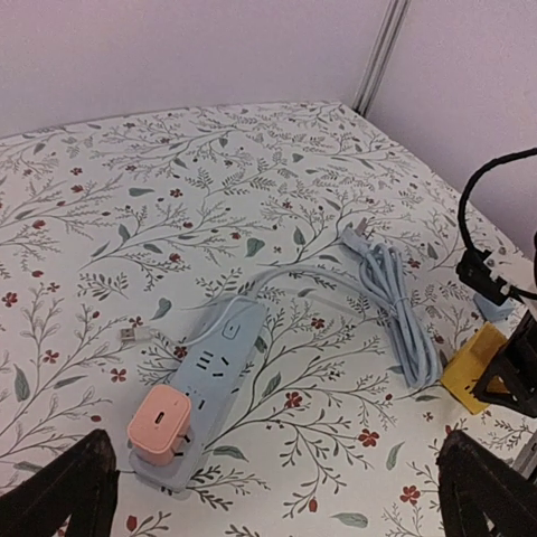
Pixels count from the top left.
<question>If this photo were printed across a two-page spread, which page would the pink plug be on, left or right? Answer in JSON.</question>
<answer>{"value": "left"}</answer>
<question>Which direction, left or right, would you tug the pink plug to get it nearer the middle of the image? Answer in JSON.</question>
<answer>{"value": "right"}</answer>
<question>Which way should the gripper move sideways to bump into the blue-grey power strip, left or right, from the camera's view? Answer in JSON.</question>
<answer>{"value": "left"}</answer>
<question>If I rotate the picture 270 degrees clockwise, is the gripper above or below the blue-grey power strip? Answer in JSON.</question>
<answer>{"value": "above"}</answer>
